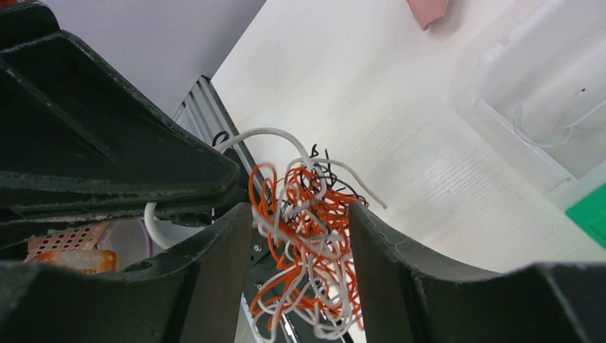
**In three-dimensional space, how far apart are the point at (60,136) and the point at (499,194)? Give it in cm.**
about 32.4 centimetres

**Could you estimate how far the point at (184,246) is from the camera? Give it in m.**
about 0.091 metres

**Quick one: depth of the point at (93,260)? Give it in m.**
about 0.669 metres

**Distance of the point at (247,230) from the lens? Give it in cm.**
about 13.9 centimetres

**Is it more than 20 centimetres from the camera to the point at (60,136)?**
no

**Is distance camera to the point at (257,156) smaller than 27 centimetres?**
no

